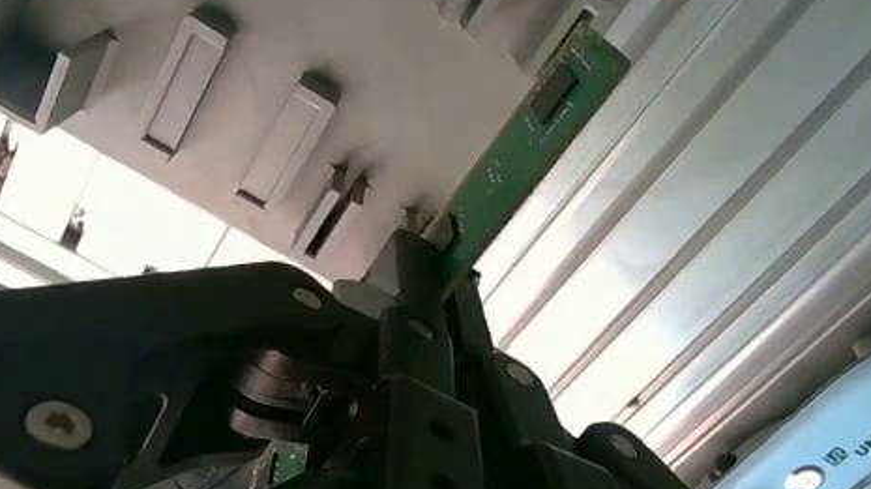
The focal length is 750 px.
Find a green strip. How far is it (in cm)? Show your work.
Location: (589, 68)
Opposite edges: (444, 257), (606, 41)
Size in pixels = √((606 - 444)² + (257 - 41)²) = 270 px
Real size ≈ 5.2 cm
Depth = focal length · real size / size in pixels = 750 · 5.2 / 270 = 14.4 cm
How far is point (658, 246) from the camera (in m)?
0.333
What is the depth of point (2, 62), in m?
0.279
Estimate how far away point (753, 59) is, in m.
0.290
